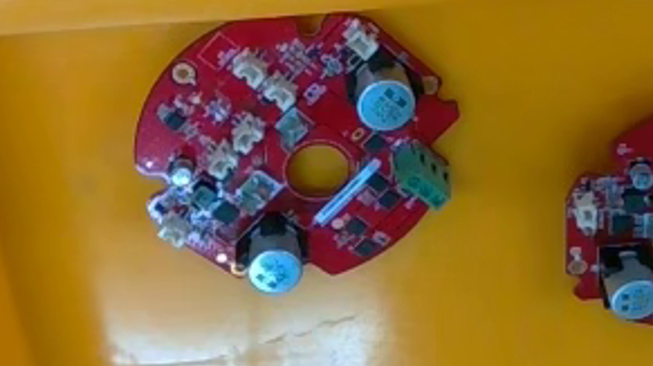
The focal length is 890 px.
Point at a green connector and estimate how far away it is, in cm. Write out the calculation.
Position in the image: (420, 171)
Edge pixels: (396, 160), (449, 189)
Size in pixels = sqrt((449 - 396)^2 + (189 - 160)^2) = 60 px
True size ≈ 1.9 cm
Depth = focal length * true size / size in pixels = 890 * 1.9 / 60 = 28.2 cm
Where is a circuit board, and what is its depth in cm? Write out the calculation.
Position in the image: (221, 135)
Edge pixels: (135, 148), (431, 141)
Size in pixels = sqrt((431 - 135)^2 + (148 - 141)^2) = 296 px
True size ≈ 8.7 cm
Depth = focal length * true size / size in pixels = 890 * 8.7 / 296 = 26.2 cm
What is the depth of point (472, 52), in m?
0.261
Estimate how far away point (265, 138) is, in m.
0.258
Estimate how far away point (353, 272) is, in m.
0.287
